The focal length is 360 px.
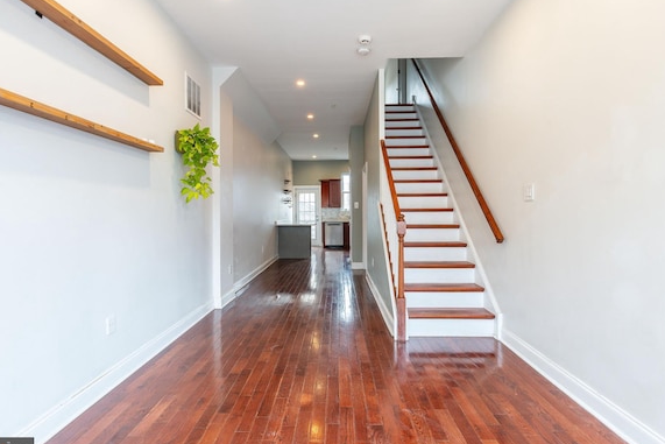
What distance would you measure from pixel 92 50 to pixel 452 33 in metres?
3.00

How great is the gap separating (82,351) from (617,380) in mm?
2876

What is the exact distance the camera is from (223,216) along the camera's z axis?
13.9 feet

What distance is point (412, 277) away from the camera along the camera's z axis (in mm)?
3690

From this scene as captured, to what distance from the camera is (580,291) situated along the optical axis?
2185mm

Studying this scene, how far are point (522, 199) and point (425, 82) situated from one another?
140 inches

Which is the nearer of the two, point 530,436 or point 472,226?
point 530,436

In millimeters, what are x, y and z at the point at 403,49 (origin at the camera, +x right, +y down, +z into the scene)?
(735, -1791, 3699)

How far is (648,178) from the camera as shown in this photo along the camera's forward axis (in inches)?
66.4

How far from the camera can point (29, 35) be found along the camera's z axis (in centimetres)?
166

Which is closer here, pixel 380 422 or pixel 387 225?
pixel 380 422

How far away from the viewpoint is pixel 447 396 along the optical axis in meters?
2.20

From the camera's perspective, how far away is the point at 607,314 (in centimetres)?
197

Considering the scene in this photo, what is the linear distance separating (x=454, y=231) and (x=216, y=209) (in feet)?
8.98

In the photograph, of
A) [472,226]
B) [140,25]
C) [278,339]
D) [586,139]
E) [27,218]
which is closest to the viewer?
[27,218]

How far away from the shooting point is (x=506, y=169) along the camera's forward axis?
3.06 metres

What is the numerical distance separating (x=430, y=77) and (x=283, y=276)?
4.07 meters

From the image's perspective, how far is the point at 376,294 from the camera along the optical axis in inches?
182

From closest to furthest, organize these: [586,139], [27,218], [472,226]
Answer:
[27,218]
[586,139]
[472,226]

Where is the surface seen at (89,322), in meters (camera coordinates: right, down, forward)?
(-1.41, 0.58, 2.06)

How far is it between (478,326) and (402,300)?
722 millimetres

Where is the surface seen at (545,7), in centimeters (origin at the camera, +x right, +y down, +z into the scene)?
(146, -147, 246)

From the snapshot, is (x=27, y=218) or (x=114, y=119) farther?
(x=114, y=119)
